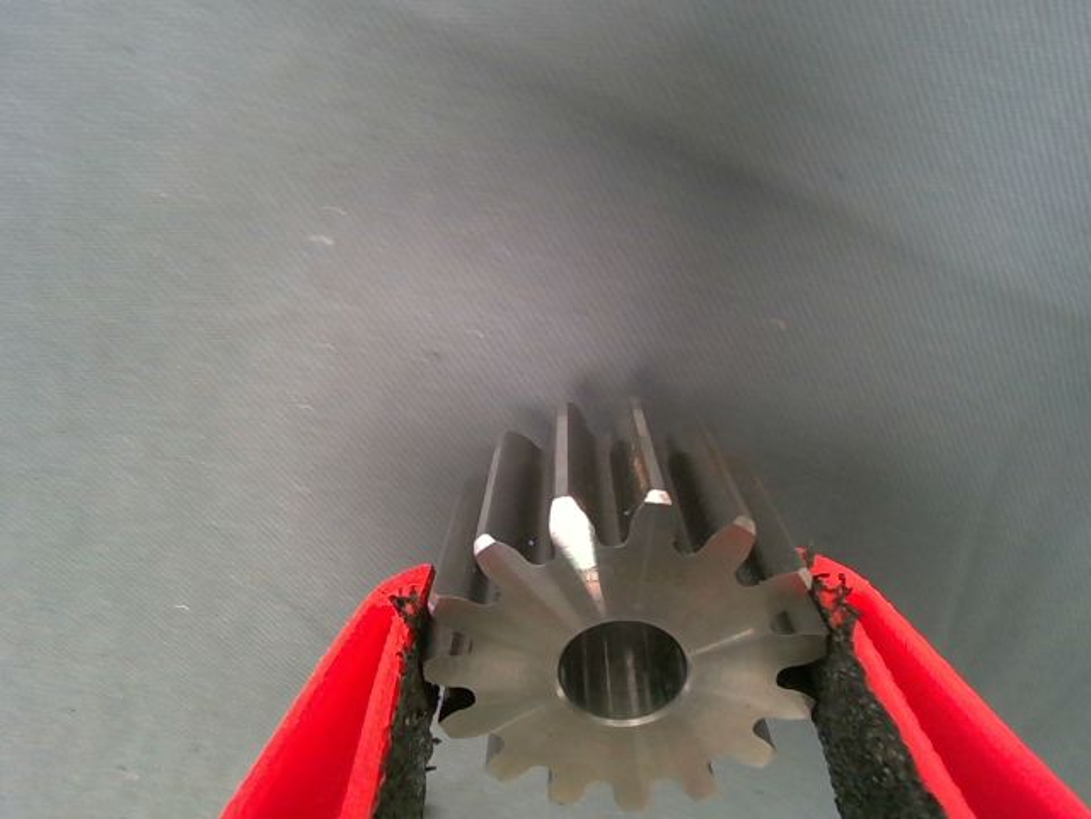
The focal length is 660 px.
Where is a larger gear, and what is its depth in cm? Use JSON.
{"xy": [616, 652], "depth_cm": 8.5}
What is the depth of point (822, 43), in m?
0.096
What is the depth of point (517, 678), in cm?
7.8
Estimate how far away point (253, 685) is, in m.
0.138
